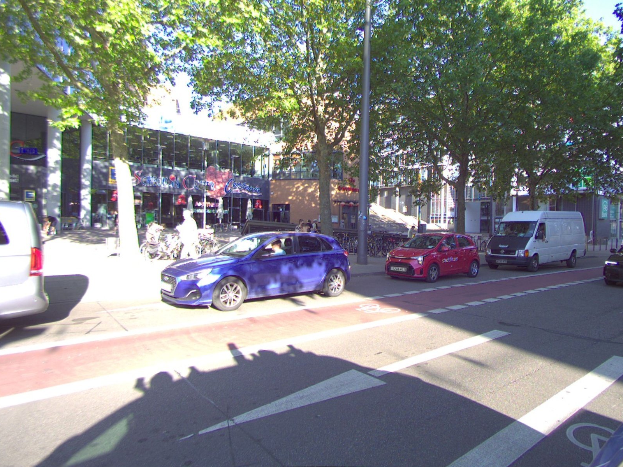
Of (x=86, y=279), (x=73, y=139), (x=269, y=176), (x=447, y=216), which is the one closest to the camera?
(x=86, y=279)

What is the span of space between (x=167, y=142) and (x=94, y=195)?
12270mm

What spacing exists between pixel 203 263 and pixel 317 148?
41.2 feet

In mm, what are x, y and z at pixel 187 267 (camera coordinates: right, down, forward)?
(-2243, 602, 7130)

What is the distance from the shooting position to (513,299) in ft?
27.7

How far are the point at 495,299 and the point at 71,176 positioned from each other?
37.4 metres

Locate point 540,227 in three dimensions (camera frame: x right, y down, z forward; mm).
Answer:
(9663, -232, 15939)

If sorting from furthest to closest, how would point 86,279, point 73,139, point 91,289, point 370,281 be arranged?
point 73,139
point 370,281
point 86,279
point 91,289

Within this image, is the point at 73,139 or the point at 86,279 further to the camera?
the point at 73,139

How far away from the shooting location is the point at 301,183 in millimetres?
45183

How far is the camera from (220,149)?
49.2 meters

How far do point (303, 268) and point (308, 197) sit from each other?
122 feet

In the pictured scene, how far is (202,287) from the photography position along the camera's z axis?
22.9 feet

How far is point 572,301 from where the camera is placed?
8.24m

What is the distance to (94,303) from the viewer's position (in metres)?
7.71

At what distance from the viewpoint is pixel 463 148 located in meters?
23.0

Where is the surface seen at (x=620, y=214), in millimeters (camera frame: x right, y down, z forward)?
(47425, -2822, 57405)

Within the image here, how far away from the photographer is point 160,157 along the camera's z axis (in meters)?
38.5

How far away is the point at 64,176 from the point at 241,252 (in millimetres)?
33735

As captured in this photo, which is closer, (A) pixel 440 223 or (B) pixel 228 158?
(B) pixel 228 158

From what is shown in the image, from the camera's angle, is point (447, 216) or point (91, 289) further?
point (447, 216)

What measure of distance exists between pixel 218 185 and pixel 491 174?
1100 inches

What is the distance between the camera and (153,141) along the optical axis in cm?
4522
